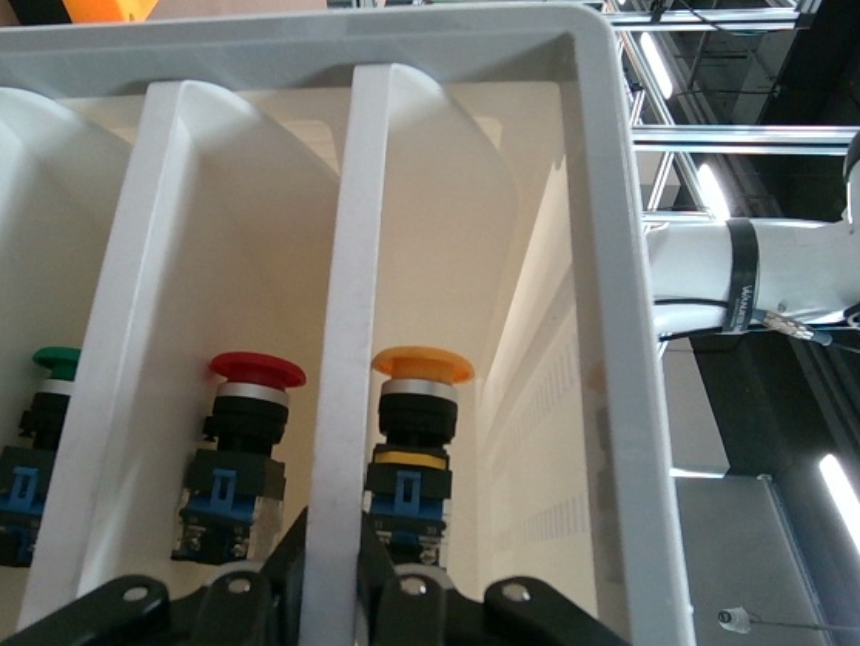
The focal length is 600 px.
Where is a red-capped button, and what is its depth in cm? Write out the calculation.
Location: (258, 370)
Edge pixels: (209, 361), (305, 377)
Size in the image = sqrt((305 - 209)^2 + (377 - 361)^2) = 97 px
Real size: about 3.8 cm
Distance from the camera = focal length * real size / size in the image = 600 * 3.8 / 97 = 23.5 cm
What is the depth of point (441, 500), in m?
0.201
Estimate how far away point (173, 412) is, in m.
0.203
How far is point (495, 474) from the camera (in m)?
0.389
